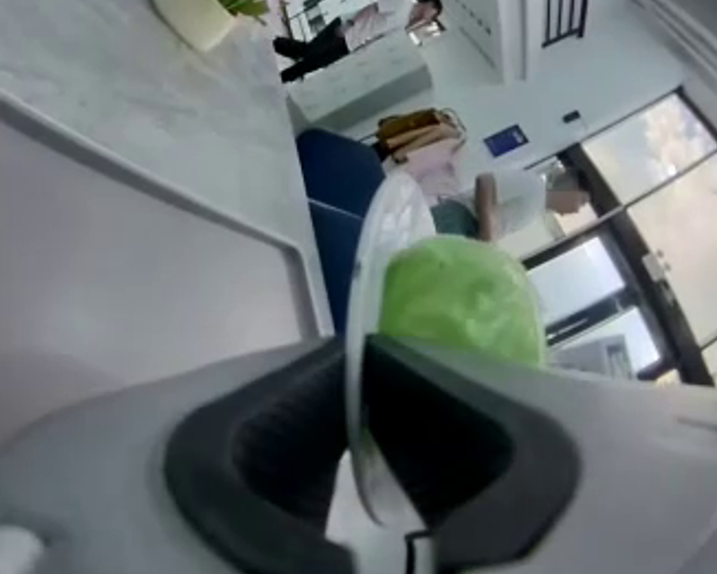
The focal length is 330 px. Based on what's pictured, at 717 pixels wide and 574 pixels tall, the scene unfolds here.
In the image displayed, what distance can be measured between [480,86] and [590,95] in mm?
1406

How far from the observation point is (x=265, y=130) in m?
0.531

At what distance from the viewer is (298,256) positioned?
0.463 m

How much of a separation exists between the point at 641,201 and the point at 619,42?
2.171 meters

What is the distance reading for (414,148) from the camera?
10.557 feet

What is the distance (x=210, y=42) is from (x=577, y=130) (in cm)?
421.1

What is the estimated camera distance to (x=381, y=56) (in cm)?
360.5

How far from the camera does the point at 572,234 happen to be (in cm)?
339.8

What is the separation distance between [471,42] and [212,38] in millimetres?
4683

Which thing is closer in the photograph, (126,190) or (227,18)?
(126,190)

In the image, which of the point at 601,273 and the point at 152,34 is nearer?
the point at 152,34

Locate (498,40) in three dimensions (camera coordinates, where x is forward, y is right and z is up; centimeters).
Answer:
(291.0, 166.9, 268.8)

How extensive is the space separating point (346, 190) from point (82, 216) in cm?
94.1

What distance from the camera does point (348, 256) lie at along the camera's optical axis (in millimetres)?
659

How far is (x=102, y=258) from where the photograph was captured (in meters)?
0.199

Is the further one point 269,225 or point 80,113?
point 269,225

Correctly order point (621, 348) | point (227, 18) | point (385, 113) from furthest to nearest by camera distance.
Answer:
point (385, 113) → point (227, 18) → point (621, 348)

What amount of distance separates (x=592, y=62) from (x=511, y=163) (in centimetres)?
186.6

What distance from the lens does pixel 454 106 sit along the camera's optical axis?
367.0 centimetres

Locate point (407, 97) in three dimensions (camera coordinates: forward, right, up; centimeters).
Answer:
(385.7, 68.8, 245.4)

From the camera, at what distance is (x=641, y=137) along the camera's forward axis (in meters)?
3.079

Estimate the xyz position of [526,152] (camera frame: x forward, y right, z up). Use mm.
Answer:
(3400, 1986, 1448)

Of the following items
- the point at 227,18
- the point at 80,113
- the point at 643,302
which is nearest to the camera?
the point at 80,113
